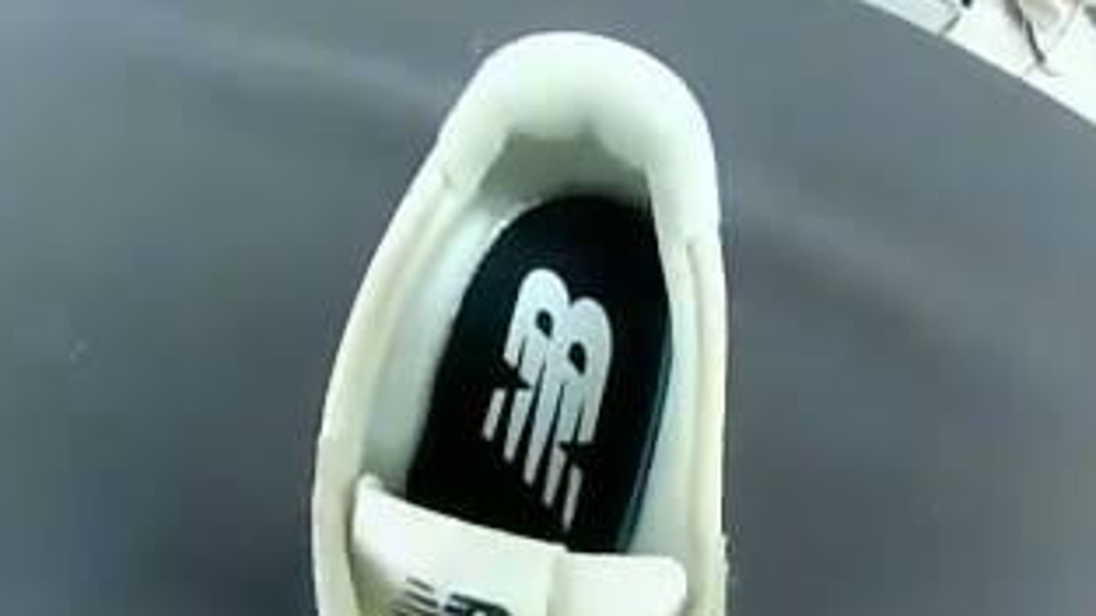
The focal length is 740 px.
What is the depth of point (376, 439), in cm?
14.3
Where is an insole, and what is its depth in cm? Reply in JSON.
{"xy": [537, 439], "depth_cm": 14.4}
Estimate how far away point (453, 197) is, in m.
0.144
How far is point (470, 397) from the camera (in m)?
0.148
